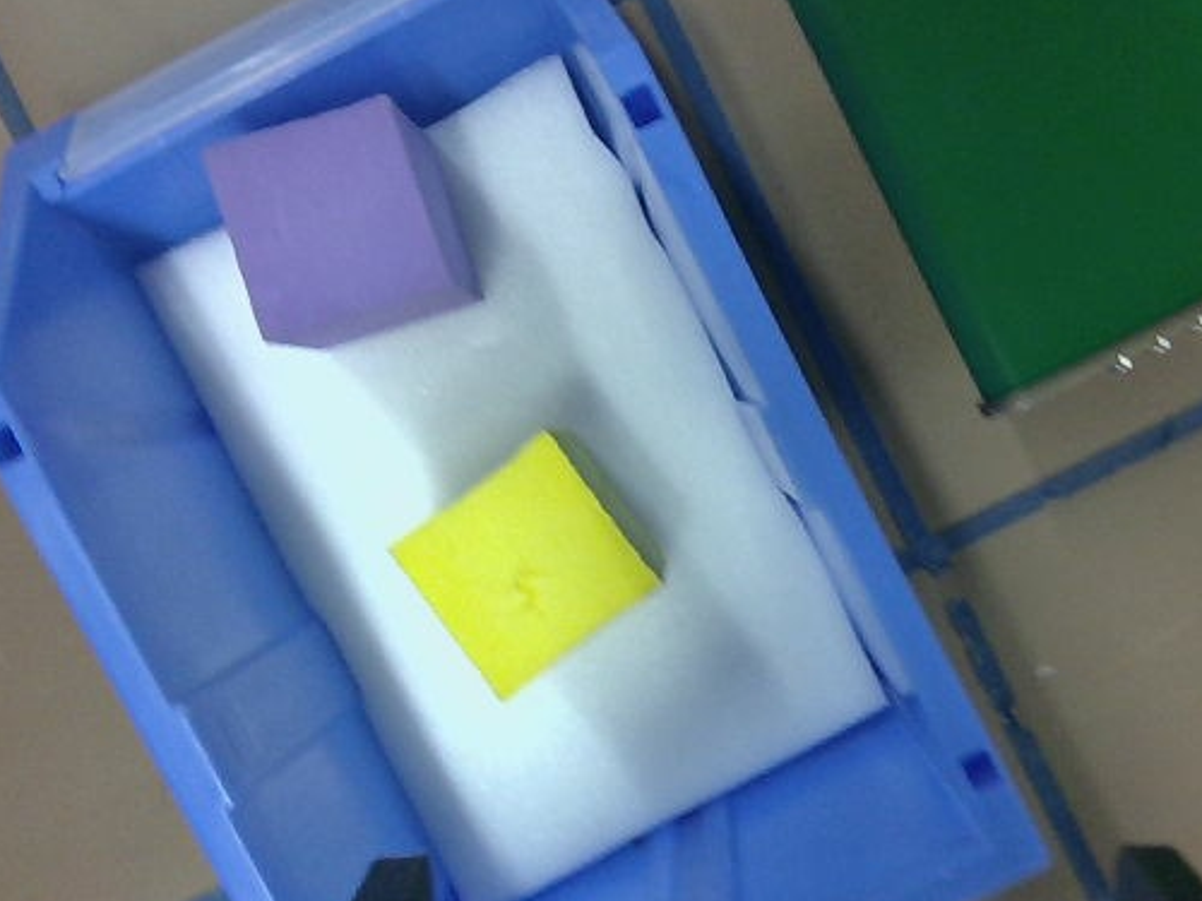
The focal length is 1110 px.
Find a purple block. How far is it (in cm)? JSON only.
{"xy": [340, 222], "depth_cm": 34.9}
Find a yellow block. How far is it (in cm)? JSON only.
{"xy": [532, 563], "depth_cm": 35.2}
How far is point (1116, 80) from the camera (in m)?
0.341
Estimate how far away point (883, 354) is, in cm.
41.9
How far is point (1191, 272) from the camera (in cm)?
34.4
